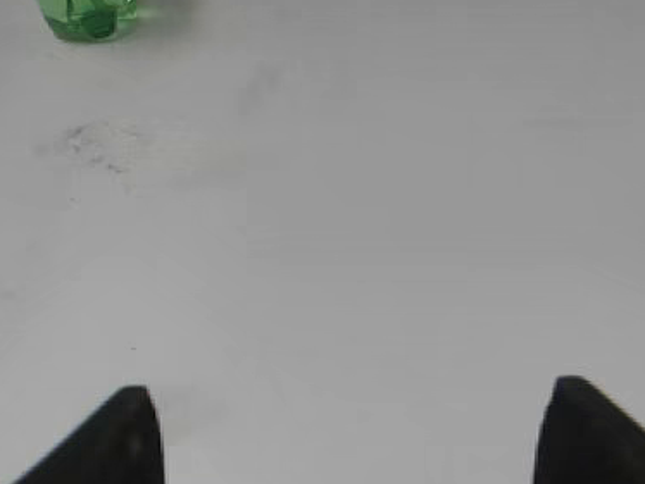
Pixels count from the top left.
est. distance the surface at (x=407, y=150) to the surface at (x=373, y=465) ... 188 millimetres
which farther the surface at (x=538, y=236) vs the surface at (x=195, y=80) ... the surface at (x=195, y=80)
camera depth of the surface at (x=506, y=390) ... 373 millimetres
nearer to lens (the surface at (x=563, y=364) / the surface at (x=318, y=30)) ... the surface at (x=563, y=364)
the surface at (x=373, y=465) distance to camera ... 354 millimetres
the surface at (x=407, y=150) observed depth ... 469 millimetres
straight-line distance the surface at (x=538, y=236) to the surface at (x=318, y=30) ... 207 millimetres
